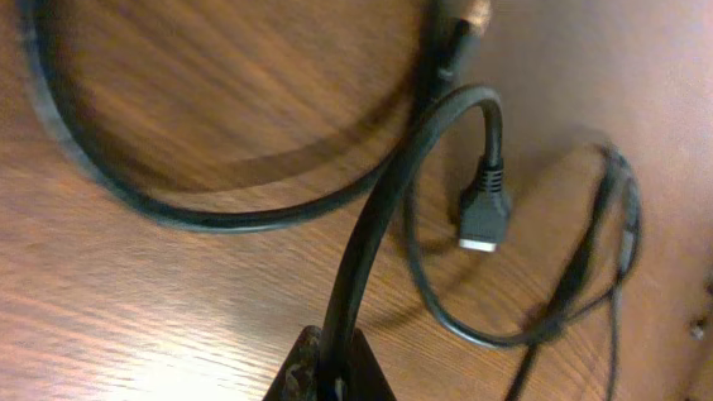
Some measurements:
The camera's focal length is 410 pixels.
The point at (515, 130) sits 7.8 inches from the camera.
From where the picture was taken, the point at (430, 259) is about 7.2 inches away.
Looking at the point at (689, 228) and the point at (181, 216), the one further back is the point at (689, 228).
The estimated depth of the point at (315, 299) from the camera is 5.8 inches.
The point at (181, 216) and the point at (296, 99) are 1.9 inches apart.
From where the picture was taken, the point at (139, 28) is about 3.7 inches away.
